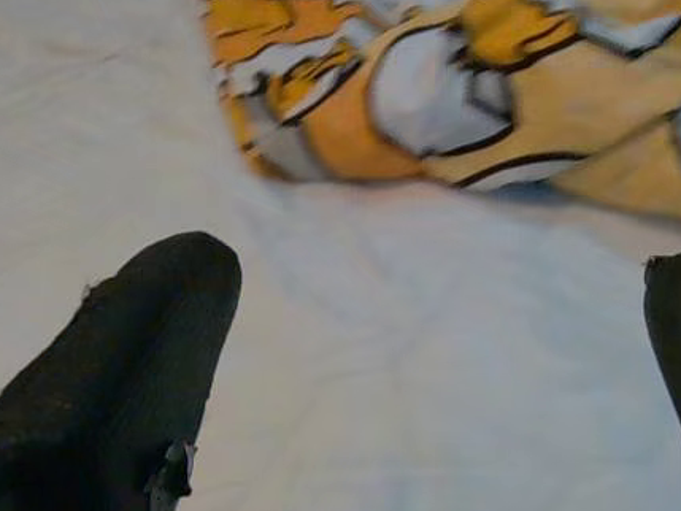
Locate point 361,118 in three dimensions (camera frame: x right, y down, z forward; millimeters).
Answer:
(14, -88, 414)

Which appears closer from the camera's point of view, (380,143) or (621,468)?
(621,468)

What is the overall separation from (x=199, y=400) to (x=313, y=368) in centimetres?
24.9

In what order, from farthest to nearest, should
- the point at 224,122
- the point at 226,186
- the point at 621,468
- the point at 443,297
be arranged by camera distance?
the point at 224,122
the point at 226,186
the point at 443,297
the point at 621,468

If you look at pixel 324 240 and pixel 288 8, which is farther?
pixel 288 8

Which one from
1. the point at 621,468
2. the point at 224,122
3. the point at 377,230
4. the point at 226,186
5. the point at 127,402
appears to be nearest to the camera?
the point at 127,402

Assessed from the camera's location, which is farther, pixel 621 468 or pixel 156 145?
pixel 156 145

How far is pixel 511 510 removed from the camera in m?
0.274

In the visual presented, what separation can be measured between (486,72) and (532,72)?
0.091ft

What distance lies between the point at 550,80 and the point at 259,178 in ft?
0.681

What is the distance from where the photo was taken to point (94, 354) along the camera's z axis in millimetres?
69

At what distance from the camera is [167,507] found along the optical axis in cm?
7.8

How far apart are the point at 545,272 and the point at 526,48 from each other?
0.429 ft

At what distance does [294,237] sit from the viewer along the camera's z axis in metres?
0.407

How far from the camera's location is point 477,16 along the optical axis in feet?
1.278

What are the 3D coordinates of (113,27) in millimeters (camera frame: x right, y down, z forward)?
(-243, -245, 703)

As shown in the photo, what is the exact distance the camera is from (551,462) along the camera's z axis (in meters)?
0.282

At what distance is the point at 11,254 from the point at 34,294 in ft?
0.164

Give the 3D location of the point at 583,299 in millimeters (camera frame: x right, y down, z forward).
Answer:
(128, 23, 334)

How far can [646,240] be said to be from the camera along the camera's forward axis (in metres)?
0.353

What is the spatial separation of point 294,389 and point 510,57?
0.731 ft

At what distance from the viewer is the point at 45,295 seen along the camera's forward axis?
0.405 metres

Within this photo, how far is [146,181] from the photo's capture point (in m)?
0.476
